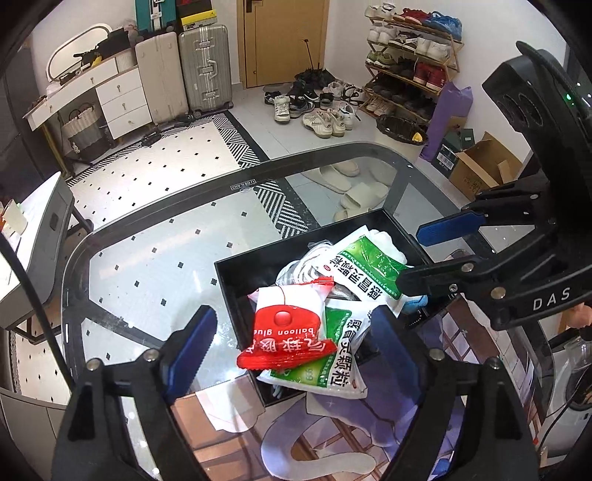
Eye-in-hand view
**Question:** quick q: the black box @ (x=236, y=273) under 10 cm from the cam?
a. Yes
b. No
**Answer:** b. No

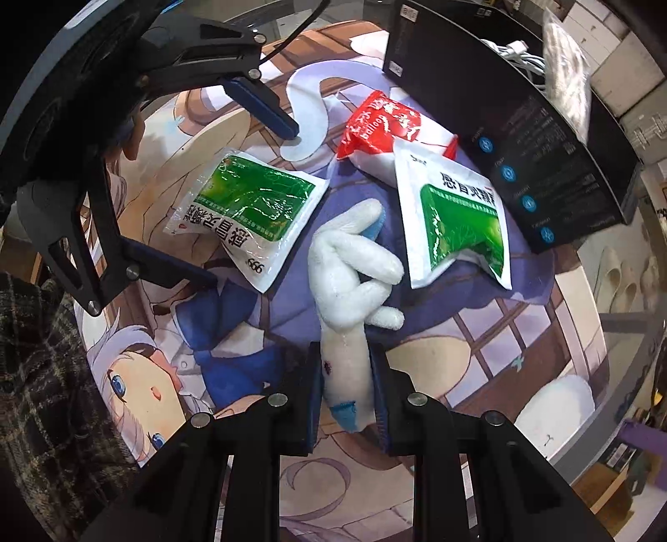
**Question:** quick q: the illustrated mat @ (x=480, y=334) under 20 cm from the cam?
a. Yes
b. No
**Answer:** a. Yes

